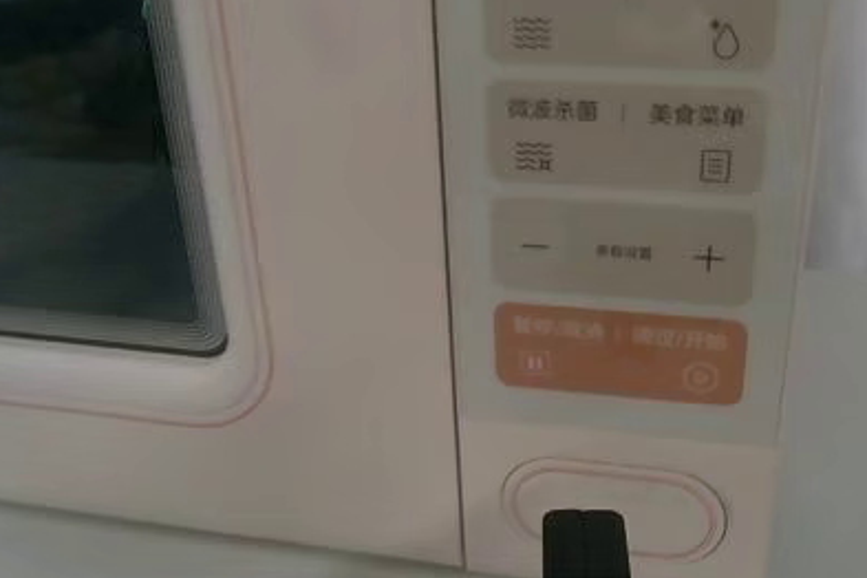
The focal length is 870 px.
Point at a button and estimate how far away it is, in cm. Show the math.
Position in the image: (676, 515)
Edges: (505, 495), (724, 523)
Span in pixels = √((724 - 505)² + (523 - 495)²) = 221 px
Physical span ≈ 5.6 cm
Depth = focal length · physical span / span in pixels = 870 · 5.6 / 221 = 22.0 cm
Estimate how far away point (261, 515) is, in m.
0.248
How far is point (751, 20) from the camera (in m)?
0.169
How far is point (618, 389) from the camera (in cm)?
20.8
